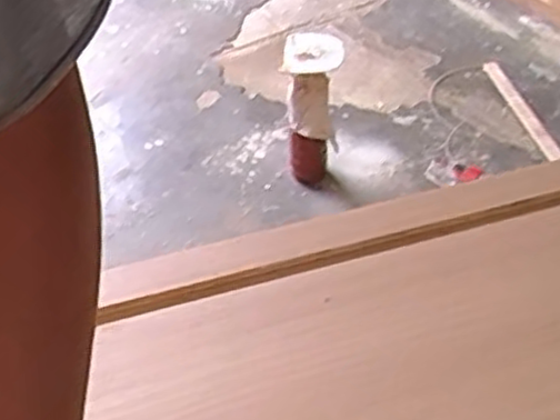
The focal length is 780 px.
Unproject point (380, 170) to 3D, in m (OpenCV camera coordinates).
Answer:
(0.234, -0.092, 1.804)

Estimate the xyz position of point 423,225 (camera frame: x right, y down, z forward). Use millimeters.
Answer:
(126, 13, 680)

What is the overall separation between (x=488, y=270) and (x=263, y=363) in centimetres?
20.5

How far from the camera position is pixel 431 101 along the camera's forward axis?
2.048 metres

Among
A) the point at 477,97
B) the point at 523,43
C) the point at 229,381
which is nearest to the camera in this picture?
the point at 229,381

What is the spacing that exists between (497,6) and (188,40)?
97.6cm

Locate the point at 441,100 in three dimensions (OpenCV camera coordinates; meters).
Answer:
(0.428, -0.290, 2.053)

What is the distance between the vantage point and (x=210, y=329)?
58.9 centimetres

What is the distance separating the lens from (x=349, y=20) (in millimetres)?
2333

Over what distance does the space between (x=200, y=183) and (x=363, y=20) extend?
86.9cm

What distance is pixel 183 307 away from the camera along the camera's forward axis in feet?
1.986

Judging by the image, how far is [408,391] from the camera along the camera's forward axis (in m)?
0.540

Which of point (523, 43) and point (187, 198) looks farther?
point (523, 43)

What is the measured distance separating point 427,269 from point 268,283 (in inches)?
5.10

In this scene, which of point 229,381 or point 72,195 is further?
point 229,381

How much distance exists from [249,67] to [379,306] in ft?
5.188

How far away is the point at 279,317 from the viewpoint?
0.598 m

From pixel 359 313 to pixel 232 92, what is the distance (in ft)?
4.948

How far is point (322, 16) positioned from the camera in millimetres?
2336

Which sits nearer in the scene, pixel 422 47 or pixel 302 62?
pixel 302 62

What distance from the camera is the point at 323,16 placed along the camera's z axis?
7.690ft

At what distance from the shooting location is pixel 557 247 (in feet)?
2.146

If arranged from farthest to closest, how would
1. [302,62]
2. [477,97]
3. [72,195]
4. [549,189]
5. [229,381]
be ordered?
[477,97]
[302,62]
[549,189]
[229,381]
[72,195]
